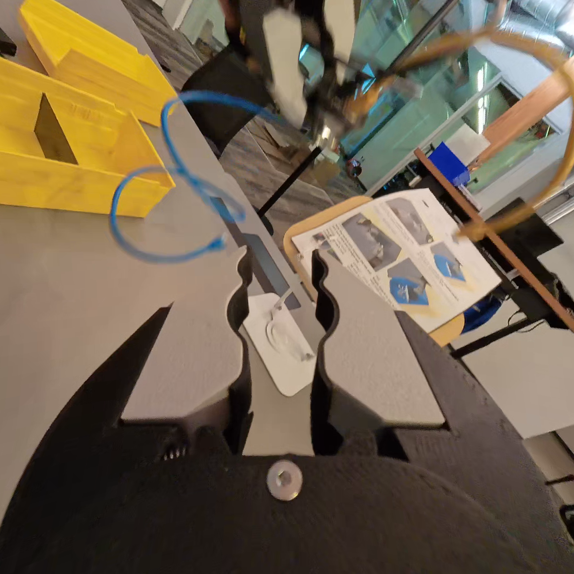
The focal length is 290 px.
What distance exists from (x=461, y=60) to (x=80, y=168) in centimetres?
557.3

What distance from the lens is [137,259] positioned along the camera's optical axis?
0.51 m

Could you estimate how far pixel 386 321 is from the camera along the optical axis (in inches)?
3.56

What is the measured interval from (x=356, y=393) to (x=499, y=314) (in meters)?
4.51

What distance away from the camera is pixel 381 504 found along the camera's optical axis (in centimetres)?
4.8

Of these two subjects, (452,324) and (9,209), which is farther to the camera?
(452,324)

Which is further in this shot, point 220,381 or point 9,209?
point 9,209

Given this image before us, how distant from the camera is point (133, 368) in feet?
0.24

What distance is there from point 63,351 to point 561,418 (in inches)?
207.16

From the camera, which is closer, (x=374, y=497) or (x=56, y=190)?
(x=374, y=497)

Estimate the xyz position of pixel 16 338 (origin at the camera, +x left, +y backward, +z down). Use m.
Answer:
(0.309, -0.331, 0.058)

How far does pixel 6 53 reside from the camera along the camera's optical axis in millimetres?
585

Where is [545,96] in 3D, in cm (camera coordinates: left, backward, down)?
(-187.6, -212.3, -139.1)

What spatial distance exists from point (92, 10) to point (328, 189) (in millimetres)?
4230

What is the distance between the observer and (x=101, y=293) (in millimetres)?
431

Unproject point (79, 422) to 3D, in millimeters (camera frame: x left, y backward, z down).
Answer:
(44, -62, 28)

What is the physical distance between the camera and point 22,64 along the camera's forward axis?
609mm

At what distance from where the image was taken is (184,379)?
7.1 cm

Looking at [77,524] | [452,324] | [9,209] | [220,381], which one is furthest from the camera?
[452,324]

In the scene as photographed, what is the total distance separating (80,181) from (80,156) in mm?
184

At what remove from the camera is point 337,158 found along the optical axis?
421.4 cm

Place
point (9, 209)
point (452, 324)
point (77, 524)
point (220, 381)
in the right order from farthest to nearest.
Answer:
point (452, 324) → point (9, 209) → point (220, 381) → point (77, 524)
